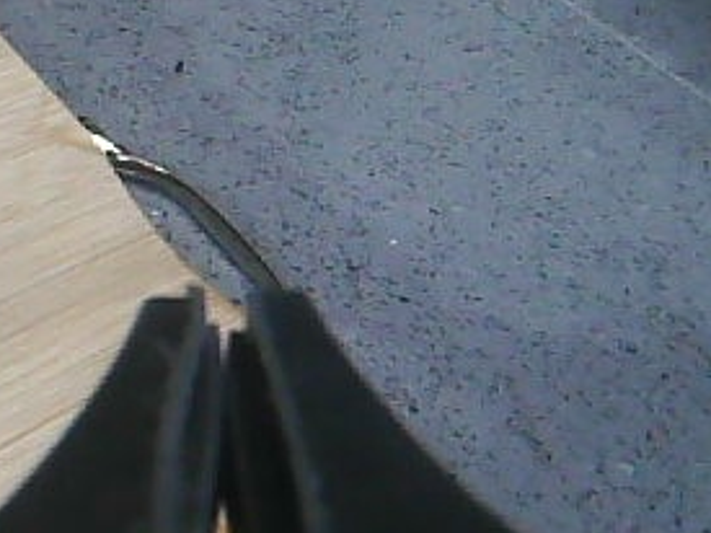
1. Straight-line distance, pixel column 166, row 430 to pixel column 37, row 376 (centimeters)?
21.1 centimeters
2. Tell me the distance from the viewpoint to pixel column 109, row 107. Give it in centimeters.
38.1 centimeters
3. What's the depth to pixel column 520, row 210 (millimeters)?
394 millimeters
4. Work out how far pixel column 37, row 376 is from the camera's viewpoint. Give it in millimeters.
295 millimeters
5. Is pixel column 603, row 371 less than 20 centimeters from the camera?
no
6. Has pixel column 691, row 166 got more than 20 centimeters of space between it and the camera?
yes
